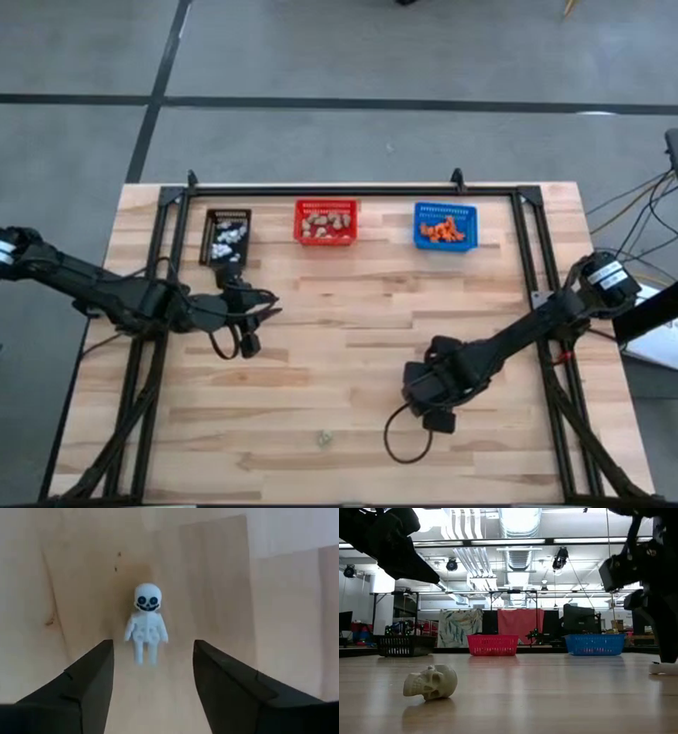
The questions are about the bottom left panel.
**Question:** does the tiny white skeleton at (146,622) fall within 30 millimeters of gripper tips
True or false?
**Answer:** True.

